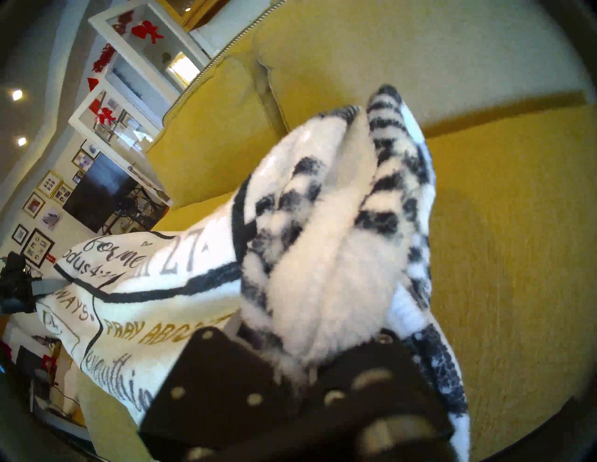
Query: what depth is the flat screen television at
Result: 3.568 m
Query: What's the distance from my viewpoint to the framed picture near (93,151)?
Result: 3.569 m
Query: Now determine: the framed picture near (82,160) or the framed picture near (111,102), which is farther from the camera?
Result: the framed picture near (82,160)
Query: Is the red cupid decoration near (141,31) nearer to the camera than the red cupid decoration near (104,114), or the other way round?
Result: the red cupid decoration near (141,31)
